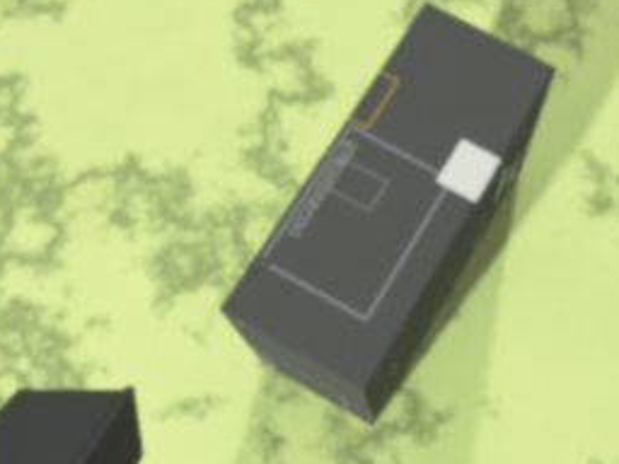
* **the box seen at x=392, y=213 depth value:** 22.8cm.
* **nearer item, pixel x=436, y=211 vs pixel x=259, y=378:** Pixel x=436, y=211.
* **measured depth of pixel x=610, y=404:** 27.7cm.
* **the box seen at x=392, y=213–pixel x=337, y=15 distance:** 14.2cm.
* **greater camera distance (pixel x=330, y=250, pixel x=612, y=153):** Pixel x=612, y=153.
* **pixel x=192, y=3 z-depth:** 35.1cm.
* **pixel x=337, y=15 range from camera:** 34.3cm.
